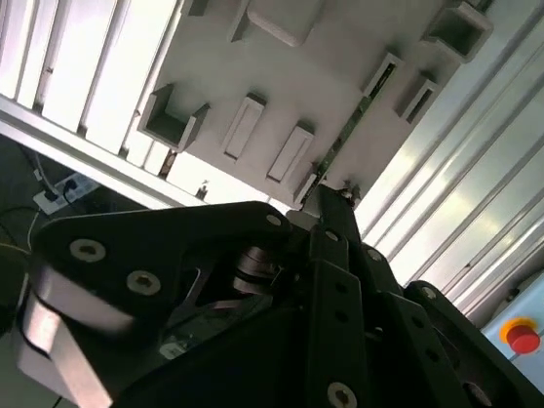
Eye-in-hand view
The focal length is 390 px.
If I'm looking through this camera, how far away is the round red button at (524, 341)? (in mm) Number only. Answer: 380
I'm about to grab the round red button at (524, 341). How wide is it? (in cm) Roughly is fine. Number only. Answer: 3
